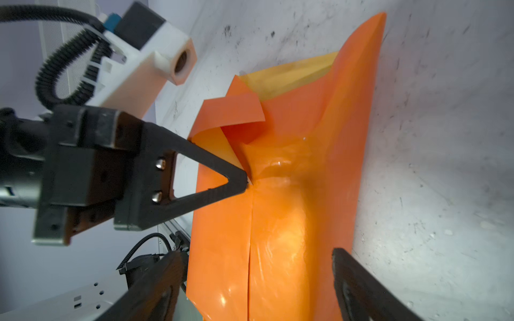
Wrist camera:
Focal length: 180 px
(1) Tell me the gap between the fingertips and the orange paper at <266, 235>.
[A] 3.6 inches [B] 7.2 inches [C] 1.7 inches [D] 0.9 inches
Solution: [C] 1.7 inches
